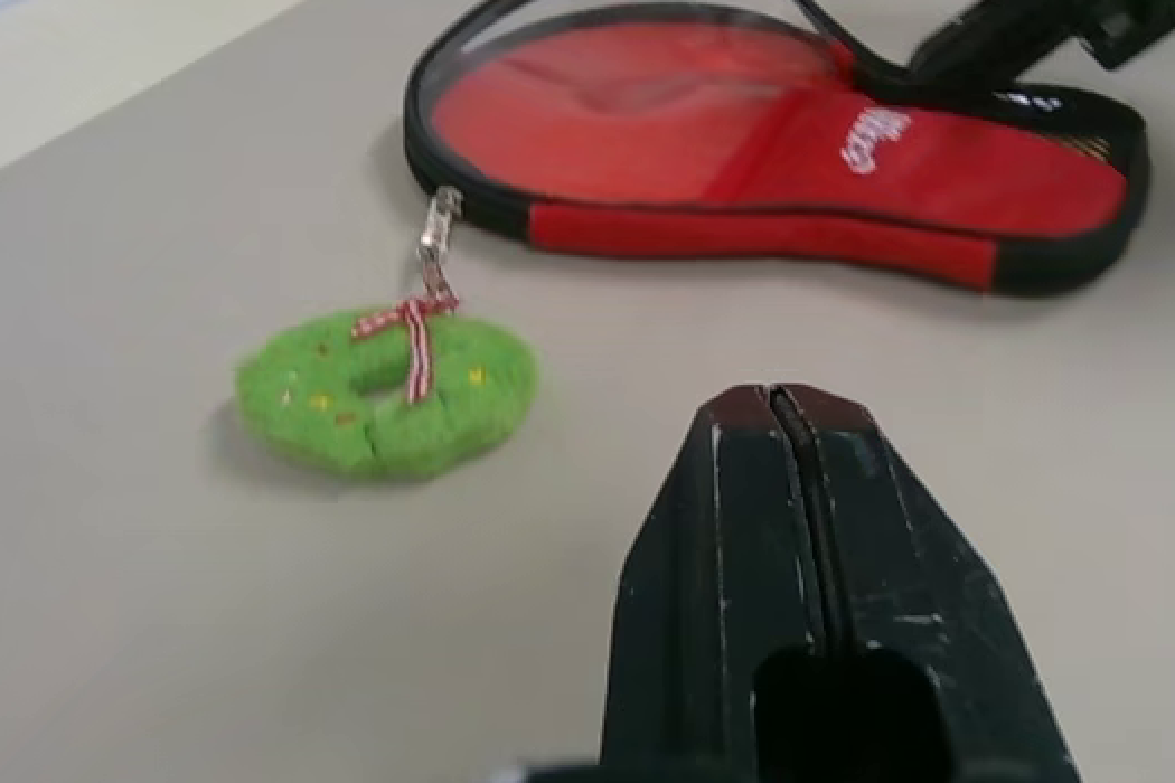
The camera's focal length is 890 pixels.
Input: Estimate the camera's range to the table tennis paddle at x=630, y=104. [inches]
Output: 13.0 inches.
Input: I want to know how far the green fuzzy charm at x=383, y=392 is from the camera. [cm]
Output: 23.1 centimetres.
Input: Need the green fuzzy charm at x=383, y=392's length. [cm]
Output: 7.8 centimetres.
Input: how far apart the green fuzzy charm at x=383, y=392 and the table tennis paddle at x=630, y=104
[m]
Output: 0.154 metres.
